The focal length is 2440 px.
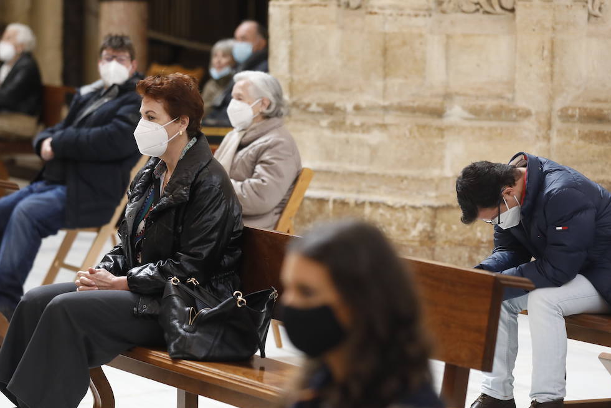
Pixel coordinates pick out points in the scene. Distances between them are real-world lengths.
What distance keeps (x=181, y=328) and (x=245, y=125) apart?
392 centimetres

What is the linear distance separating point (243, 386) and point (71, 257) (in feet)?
33.5

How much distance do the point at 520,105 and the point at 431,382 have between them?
452 inches

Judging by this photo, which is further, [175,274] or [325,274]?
[175,274]

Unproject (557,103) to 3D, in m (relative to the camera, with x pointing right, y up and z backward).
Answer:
(1.55, 0.62, -15.09)

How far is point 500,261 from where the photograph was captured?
32.2 ft

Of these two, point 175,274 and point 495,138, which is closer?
point 175,274

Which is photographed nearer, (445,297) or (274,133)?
(445,297)

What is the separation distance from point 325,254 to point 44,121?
648 inches

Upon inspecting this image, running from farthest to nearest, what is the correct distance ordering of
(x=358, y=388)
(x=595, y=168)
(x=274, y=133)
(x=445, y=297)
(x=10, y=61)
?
(x=10, y=61) > (x=595, y=168) > (x=274, y=133) > (x=445, y=297) > (x=358, y=388)

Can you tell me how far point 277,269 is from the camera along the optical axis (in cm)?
870

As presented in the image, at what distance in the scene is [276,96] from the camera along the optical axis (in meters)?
11.9

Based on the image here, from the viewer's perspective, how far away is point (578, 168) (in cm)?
1500

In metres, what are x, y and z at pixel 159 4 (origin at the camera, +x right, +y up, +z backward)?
(-1.95, 2.65, -32.45)

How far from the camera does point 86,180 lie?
13.6m

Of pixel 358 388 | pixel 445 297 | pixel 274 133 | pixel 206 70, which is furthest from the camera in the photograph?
pixel 206 70

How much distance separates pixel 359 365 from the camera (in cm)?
376

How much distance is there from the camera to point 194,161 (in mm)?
8599

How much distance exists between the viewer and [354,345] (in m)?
3.78

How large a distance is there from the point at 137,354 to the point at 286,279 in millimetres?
4433

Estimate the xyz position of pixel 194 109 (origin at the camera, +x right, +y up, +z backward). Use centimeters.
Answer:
(-40, 34, -890)

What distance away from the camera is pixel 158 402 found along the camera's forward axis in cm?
1042

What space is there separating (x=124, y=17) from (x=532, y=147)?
10.1 metres
